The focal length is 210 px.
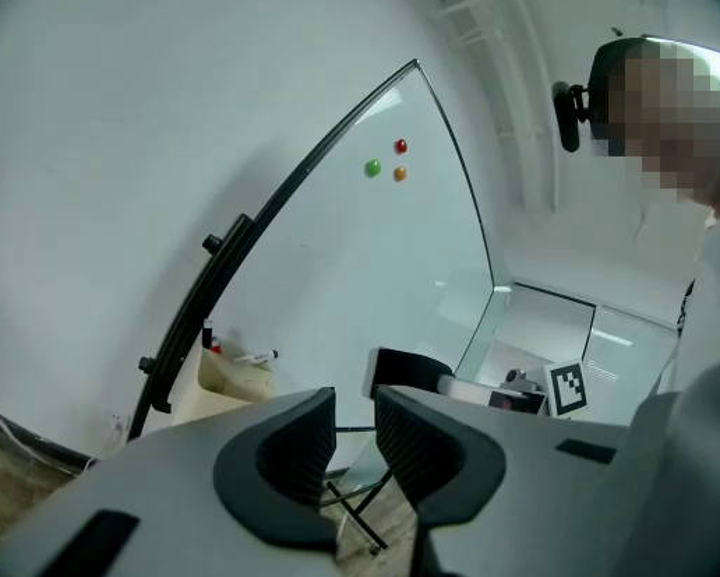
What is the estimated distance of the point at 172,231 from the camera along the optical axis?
207 millimetres

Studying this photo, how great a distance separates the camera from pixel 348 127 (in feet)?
1.044

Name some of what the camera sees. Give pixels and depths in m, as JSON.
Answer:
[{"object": "box", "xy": [233, 377], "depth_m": 0.244}]

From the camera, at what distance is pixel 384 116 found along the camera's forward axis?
14.13 inches

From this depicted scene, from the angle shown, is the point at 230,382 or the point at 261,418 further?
the point at 230,382

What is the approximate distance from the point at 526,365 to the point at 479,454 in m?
2.379

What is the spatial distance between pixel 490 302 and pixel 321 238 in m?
1.145

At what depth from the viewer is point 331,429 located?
9.5cm

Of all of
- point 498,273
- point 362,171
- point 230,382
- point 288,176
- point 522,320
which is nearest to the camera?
point 230,382

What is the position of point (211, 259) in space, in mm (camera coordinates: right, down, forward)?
(-190, -38, 234)

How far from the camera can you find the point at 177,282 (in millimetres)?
224

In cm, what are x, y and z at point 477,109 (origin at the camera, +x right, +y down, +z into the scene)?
(102.2, -150.9, 135.0)

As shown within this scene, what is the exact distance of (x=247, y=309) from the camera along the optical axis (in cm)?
29.0

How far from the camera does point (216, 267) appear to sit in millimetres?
238

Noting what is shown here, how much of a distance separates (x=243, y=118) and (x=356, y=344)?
1.520ft

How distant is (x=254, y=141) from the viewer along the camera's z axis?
239 millimetres

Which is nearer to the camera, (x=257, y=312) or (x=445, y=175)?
(x=257, y=312)

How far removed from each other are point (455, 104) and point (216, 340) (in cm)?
186.3
